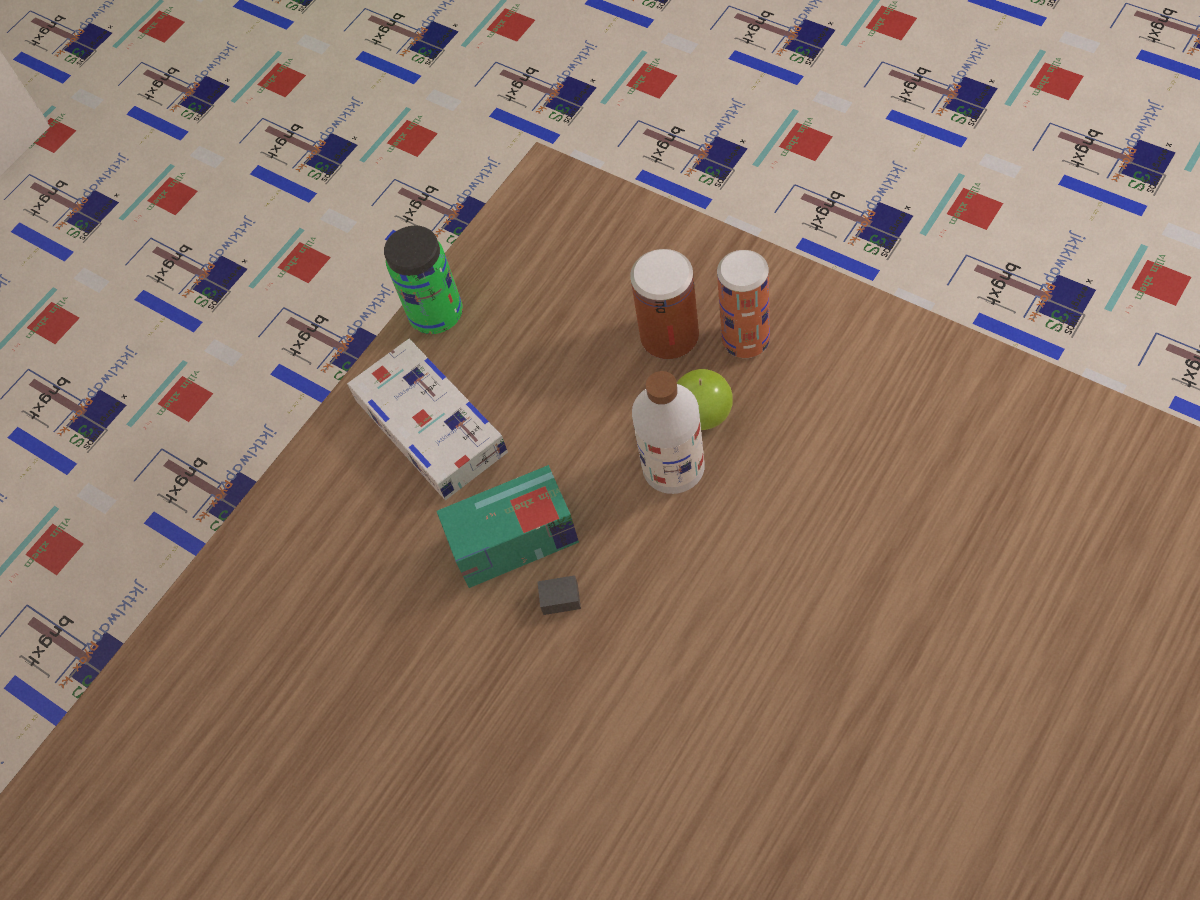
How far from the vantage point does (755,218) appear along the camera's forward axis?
2.406m

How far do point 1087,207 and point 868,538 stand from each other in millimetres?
1190

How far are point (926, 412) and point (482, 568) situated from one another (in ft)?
1.631

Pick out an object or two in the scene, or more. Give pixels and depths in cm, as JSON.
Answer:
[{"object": "box", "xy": [428, 418], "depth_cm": 149.3}]

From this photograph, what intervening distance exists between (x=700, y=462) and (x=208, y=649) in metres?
0.546

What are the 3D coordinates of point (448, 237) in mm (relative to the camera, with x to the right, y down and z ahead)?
(-270, -379, 2466)

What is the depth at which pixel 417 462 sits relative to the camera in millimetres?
1471

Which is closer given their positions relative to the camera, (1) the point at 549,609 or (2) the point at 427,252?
(1) the point at 549,609

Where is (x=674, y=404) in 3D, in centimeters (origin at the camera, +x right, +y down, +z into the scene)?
(7.2, -4.4, 134.2)

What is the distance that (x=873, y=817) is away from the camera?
1269 mm

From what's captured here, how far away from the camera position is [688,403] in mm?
1358

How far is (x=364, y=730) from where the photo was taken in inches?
53.88

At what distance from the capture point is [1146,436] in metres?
1.425

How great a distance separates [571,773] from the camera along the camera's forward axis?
1.323 m

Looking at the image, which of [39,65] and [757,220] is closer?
[757,220]

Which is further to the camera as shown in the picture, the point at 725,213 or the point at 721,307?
the point at 725,213

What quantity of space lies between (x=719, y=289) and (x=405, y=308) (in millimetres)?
365

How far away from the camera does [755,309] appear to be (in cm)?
144.6
